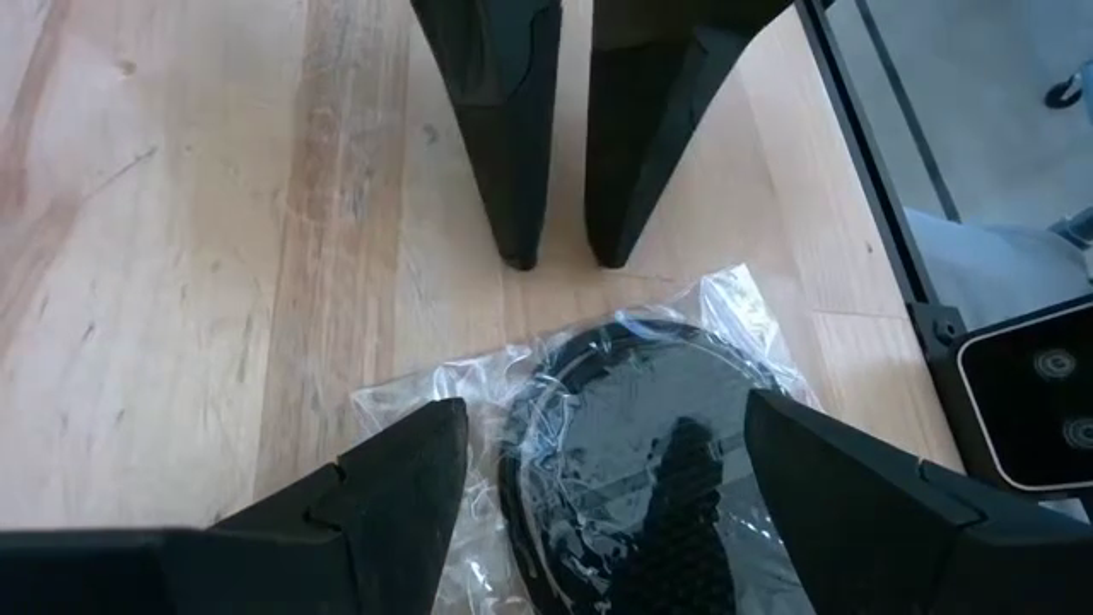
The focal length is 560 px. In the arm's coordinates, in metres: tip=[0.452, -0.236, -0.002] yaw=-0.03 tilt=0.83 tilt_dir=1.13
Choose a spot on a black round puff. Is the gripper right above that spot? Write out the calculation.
Black round puff: at (624, 434)
Going straight down, the gripper lands at: (570, 423)
Error right in the image ≈ 0.012 m
Error up in the image ≈ -0.002 m
Image right, in the arm's axes = (cos(yaw), sin(yaw)) = (cos(-0.03), sin(-0.03)) = (1.000, -0.030)
Image up, in the arm's axes = (-sin(yaw), cos(yaw)) = (0.030, 1.000)
Move = error right × image right + error up × image up = 0.012 × (1.000, -0.030) + (-0.002) × (0.030, 1.000) = (0.012, -0.002) m
Goal = tip + move = (0.452, -0.236) + (0.012, -0.002) = (0.464, -0.238) m
Distance to move = √(0.012² + (-0.002)²) = 0.012 m
Lined up (within 0.02 m)? 0.012 < 0.02, so yes
